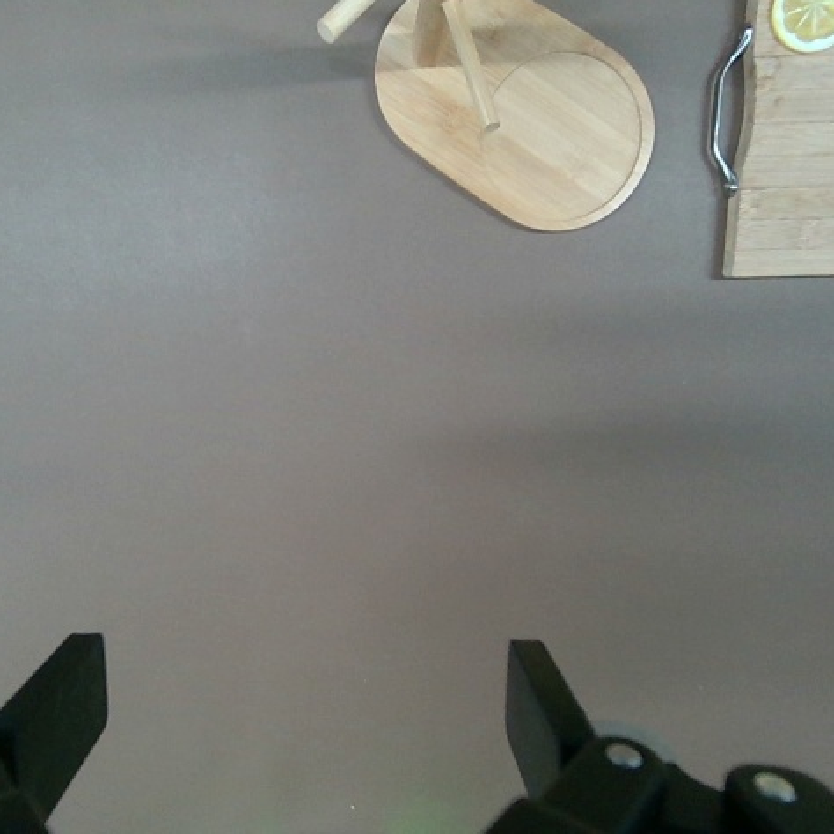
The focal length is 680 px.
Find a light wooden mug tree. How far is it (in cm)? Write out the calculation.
Position in the image: (521, 104)
Edge pixels: (392, 21), (636, 184)
Size in pixels = sqrt((636 - 392)^2 + (184 - 21)^2) = 293 px
Actual size ≈ 21.9 cm
Depth = focal length * actual size / size in pixels = 680 * 21.9 / 293 = 50.8 cm
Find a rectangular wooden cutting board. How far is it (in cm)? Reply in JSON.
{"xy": [822, 148], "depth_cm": 49.7}
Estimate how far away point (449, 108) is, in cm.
50.7
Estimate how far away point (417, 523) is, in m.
0.59
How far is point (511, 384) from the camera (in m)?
0.56
